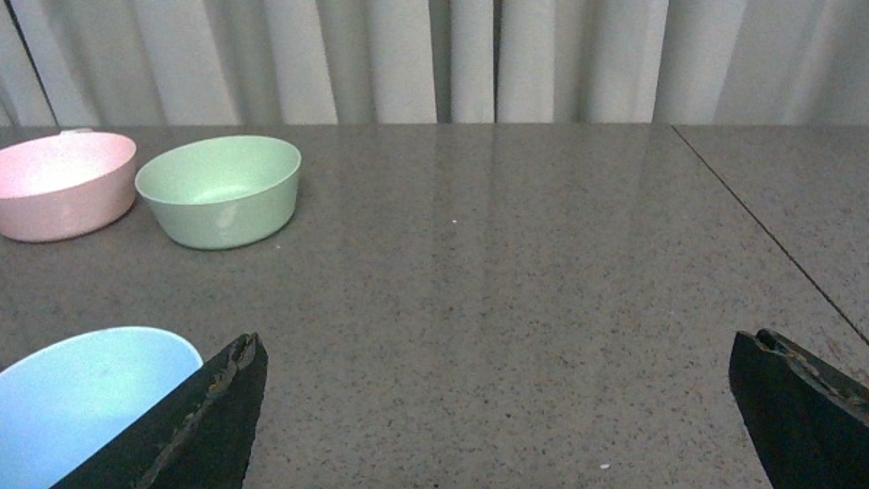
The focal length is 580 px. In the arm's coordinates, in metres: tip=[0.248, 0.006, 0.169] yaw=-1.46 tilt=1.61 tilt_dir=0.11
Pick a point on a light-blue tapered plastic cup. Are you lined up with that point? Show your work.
Light-blue tapered plastic cup: at (44, 415)
Where the gripper would land if it went straight down: below the image
Offset right in the image ≈ -0.156 m
Offset up in the image ≈ 0.075 m
Image right, in the arm's axes = (cos(yaw), sin(yaw)) = (cos(-1.46), sin(-1.46)) = (0.111, -0.994)
Image up, in the arm's axes = (-sin(yaw), cos(yaw)) = (0.994, 0.111)
Move = offset right × image right + offset up × image up = -0.156 × (0.111, -0.994) + 0.075 × (0.994, 0.111) = (0.057, 0.163) m
New position = tip + move = (0.248, 0.006) + (0.057, 0.163) = (0.305, 0.169) m
Distance to move = √(0.057² + 0.163²) = 0.173 m
Lined up (within 0.02 m)? 0.173 ≥ 0.02, so no
